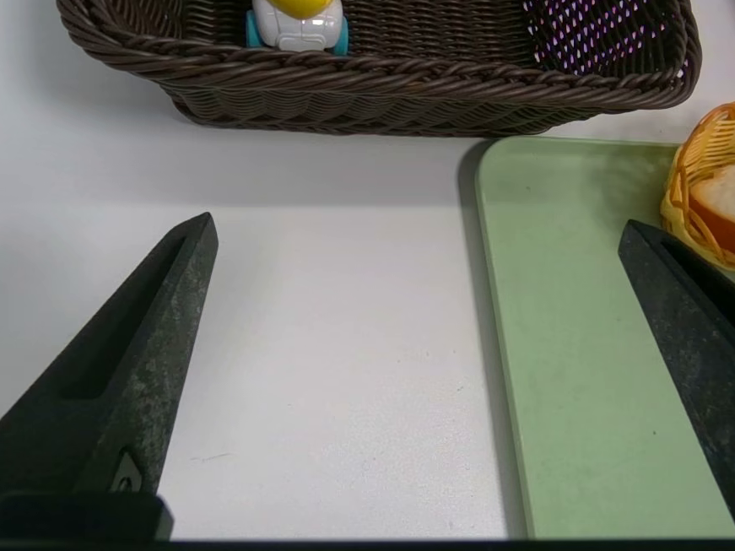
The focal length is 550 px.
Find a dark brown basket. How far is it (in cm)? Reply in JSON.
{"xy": [520, 37], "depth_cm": 37.4}
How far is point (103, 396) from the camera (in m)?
0.07
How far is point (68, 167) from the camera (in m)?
0.29
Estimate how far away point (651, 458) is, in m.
0.29
